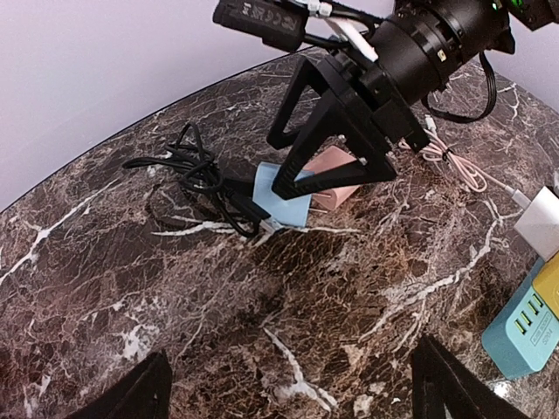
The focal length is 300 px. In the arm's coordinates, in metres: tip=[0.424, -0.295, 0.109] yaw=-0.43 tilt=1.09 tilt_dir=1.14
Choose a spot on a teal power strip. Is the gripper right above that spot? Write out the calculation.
Teal power strip: at (517, 346)
Going straight down, the gripper lands at: (280, 389)
Offset right in the picture ≈ 0.158 m
Offset up in the picture ≈ -0.001 m
Picture right, in the arm's axes = (cos(yaw), sin(yaw)) = (cos(-0.43), sin(-0.43)) = (0.909, -0.417)
Picture up, in the arm's axes = (-sin(yaw), cos(yaw)) = (0.417, 0.909)
Move = offset right × picture right + offset up × picture up = 0.158 × (0.909, -0.417) + (-0.001) × (0.417, 0.909) = (0.143, -0.067) m
Target = tip + move = (0.424, -0.295) + (0.143, -0.067) = (0.567, -0.362) m
Length of the move = √(0.143² + (-0.067)²) = 0.158 m
Lined up (within 0.02 m)? 0.158 ≥ 0.02, so no
